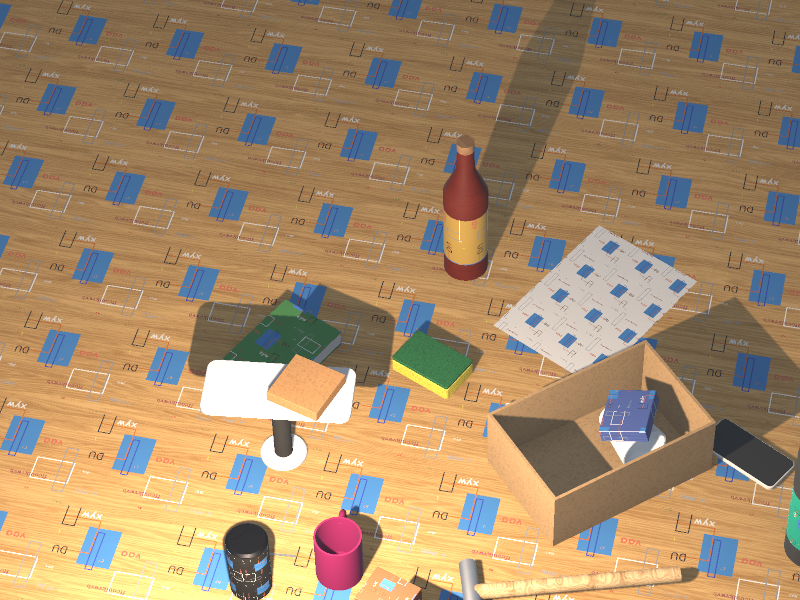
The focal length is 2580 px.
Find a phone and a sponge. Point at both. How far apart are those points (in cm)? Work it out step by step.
Phone: pixel (750, 455), depth ≈ 416.2 cm
Sponge: pixel (432, 364), depth ≈ 427.0 cm
Offset in the image plane ≈ 53.2 cm
Depth offset = 427.0 − 416.2 = 10.8 cm
Total distance = √(offset in the image plane² + depth offset²) = √(53.2² + 10.8²) = 54.3 cm
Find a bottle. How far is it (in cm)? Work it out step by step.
Location: (465, 216)
Edge pixels: (443, 208), (487, 208)
Size in the image = 487 − 443 = 44 px
True size ≈ 7.4 cm
Distance from the camera = focal length × true size / size in the image = 2580 × 7.4 / 44 = 433.9 cm
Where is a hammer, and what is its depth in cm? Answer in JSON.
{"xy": [560, 583], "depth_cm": 398.5}
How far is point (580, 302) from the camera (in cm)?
439.6
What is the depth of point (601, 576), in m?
3.990
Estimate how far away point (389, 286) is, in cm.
443.0
